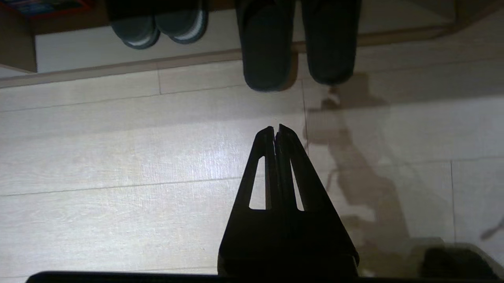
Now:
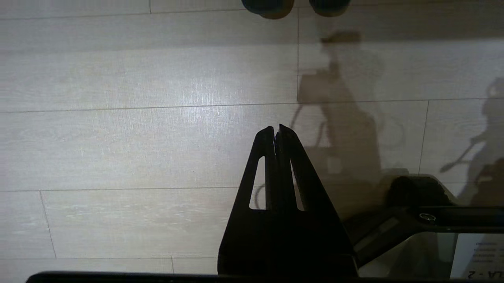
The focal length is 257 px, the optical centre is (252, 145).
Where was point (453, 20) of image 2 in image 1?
[460, 80]
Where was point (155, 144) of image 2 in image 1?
[164, 221]
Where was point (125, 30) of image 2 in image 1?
[136, 111]
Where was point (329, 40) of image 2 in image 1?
[336, 107]
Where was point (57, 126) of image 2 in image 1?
[67, 206]
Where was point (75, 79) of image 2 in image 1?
[87, 159]
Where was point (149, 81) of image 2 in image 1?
[158, 157]
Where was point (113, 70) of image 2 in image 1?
[123, 148]
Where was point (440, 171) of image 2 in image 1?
[481, 238]
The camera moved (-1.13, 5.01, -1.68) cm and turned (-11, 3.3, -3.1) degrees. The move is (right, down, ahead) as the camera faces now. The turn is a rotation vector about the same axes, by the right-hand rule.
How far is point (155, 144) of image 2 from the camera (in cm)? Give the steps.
Same point in image 1: (164, 221)
Lens distortion: small
Without the rotation = (164, 221) rotated by (11, -3.3, 3.1) degrees = (148, 166)
Parallax in y = 166 - 144 = 22 px
Pixels from centre = 166 - 145 = 21 px
Depth = (focal length * move down - pixels from centre * move ahead) / parallax = (257 * 5.01 - 21 * (-1.68)) / 22 = (1287.57 - (-35.28)) / 22 = 1322.85 / 22 = 60.1 cm
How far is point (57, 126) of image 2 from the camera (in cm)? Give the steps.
Same point in image 1: (67, 206)
Lens distortion: small
Without the rotation = (67, 206) rotated by (11, -3.3, 3.1) degrees = (46, 147)
Parallax in y = 147 - 126 = 21 px
Pixels from centre = 147 - 145 = 2 px
Depth = (focal length * move down - pixels from centre * move ahead) / parallax = (257 * 5.01 - 2 * (-1.68)) / 21 = (1287.57 - (-3.36)) / 21 = 1290.93 / 21 = 61.5 cm
